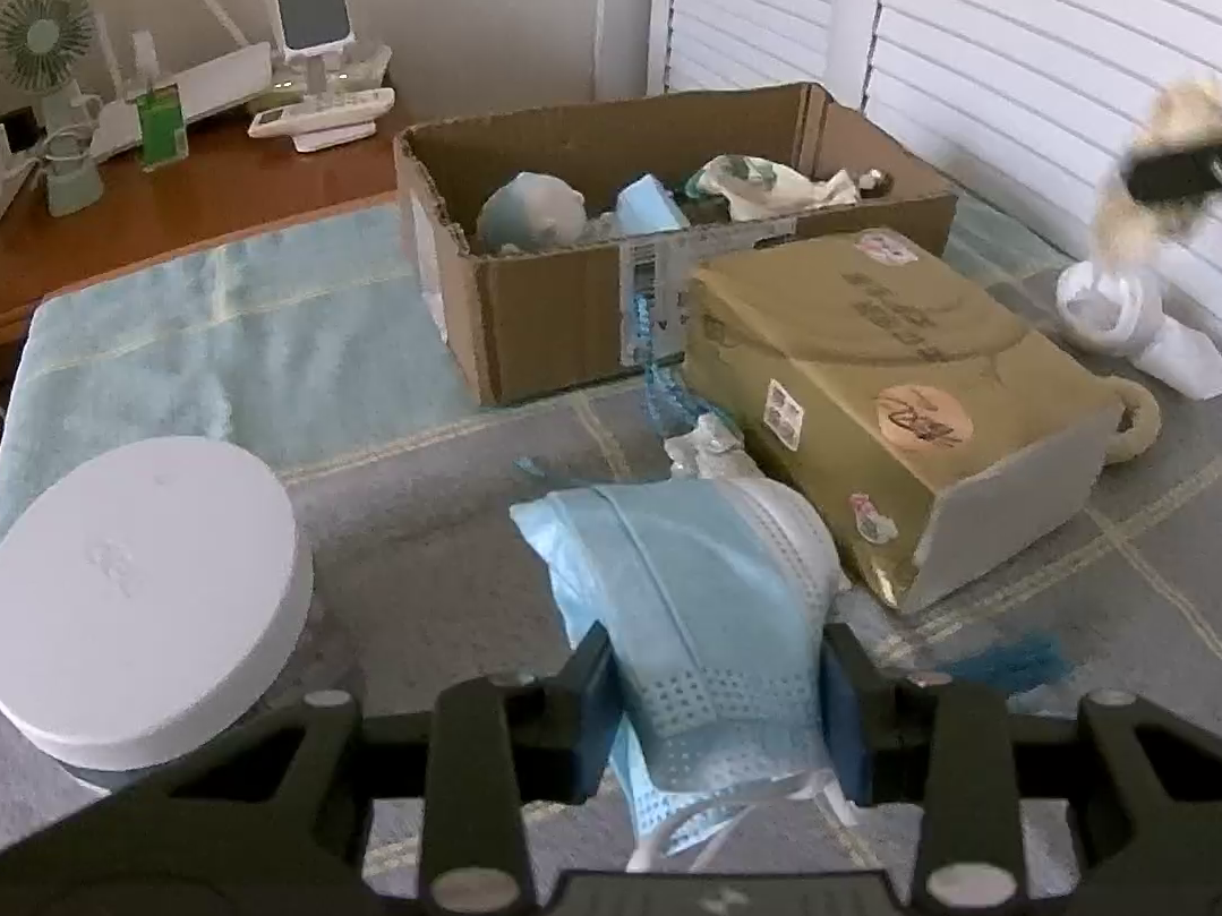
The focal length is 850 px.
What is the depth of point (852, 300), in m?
0.288
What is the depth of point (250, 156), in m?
0.627
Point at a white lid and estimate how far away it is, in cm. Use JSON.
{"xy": [144, 602], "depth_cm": 16.1}
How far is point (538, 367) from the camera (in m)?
0.317
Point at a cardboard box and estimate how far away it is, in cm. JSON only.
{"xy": [937, 429], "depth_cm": 24.2}
